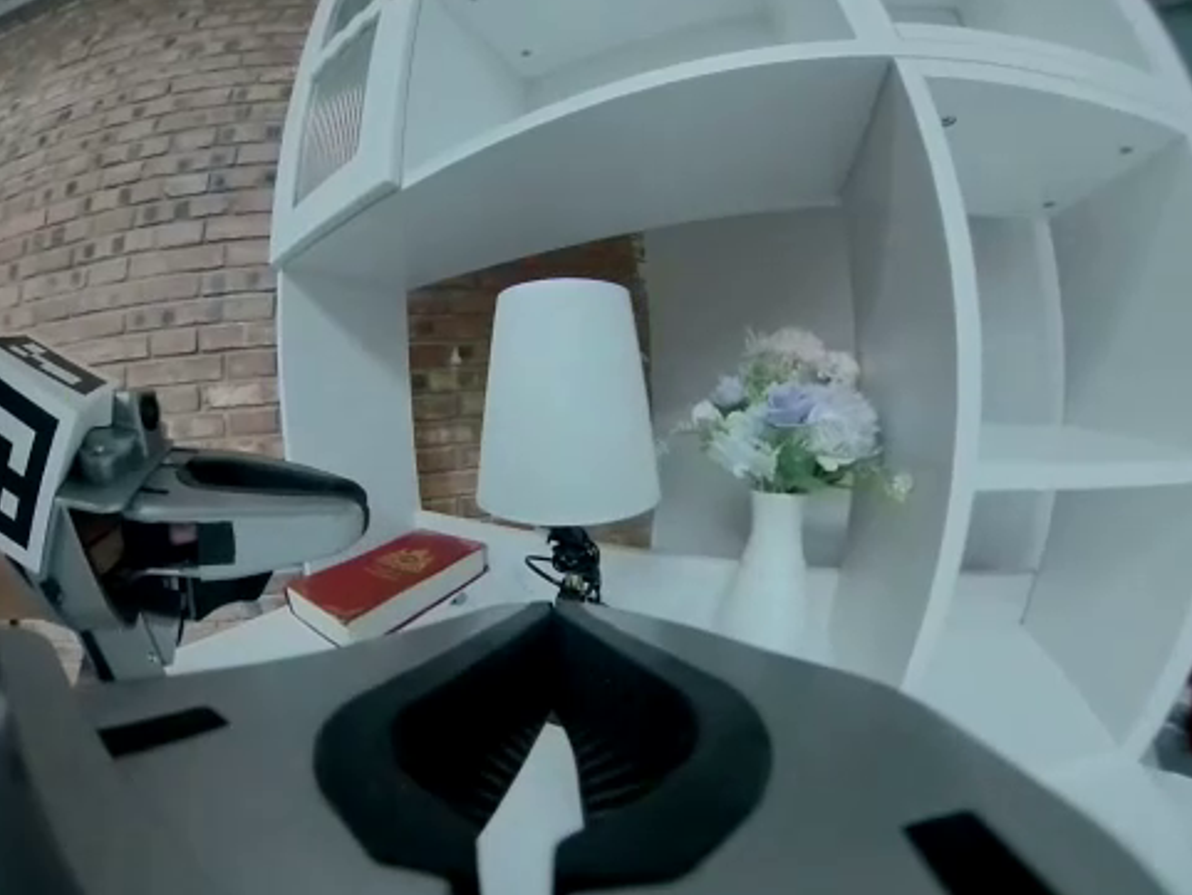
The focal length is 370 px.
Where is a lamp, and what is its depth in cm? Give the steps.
Location: (568, 432)
Opposite edges: (485, 431), (653, 446)
Size in pixels = √((653 − 485)² + (446 − 431)²) = 169 px
Real size ≈ 12.4 cm
Distance from the camera = focal length × real size / size in pixels = 370 × 12.4 / 169 = 27.1 cm
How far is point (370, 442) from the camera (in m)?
0.581
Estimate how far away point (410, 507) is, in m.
0.655
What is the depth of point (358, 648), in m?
0.071
